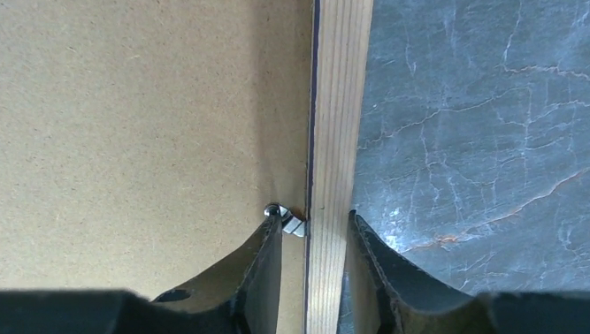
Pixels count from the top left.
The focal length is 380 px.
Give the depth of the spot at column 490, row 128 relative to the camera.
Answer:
About 154 mm from the camera.
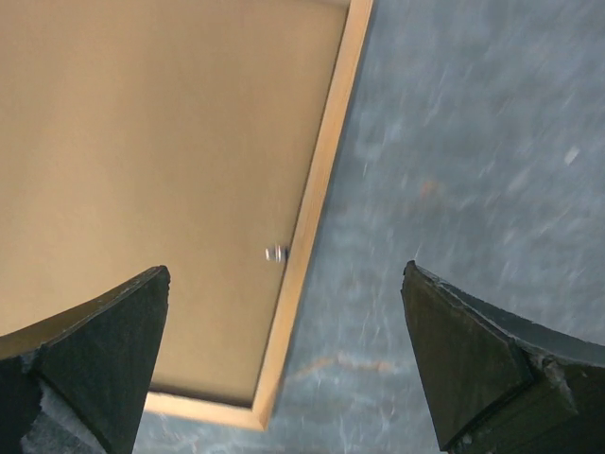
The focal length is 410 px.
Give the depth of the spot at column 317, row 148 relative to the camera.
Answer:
About 312 mm from the camera.
